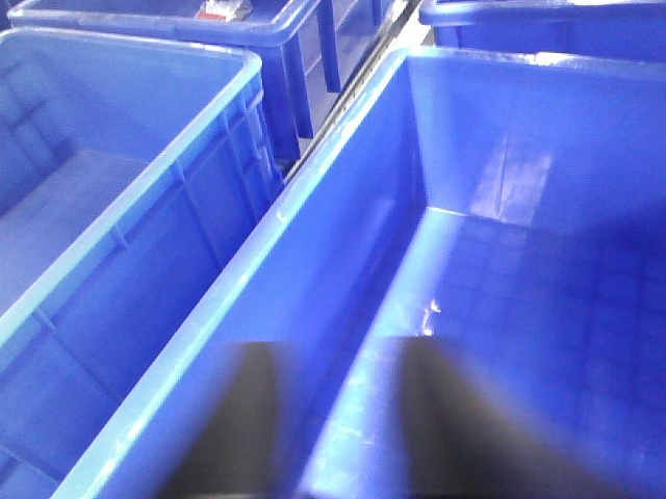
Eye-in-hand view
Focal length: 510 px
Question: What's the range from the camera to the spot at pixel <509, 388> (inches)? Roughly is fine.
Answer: 15 inches

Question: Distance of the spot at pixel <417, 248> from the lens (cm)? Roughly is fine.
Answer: 50 centimetres

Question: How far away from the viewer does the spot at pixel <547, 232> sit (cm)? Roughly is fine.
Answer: 49 centimetres

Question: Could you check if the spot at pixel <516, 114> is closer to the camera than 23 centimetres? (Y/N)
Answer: N

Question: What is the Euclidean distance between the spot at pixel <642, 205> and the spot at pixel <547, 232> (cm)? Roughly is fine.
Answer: 8 centimetres

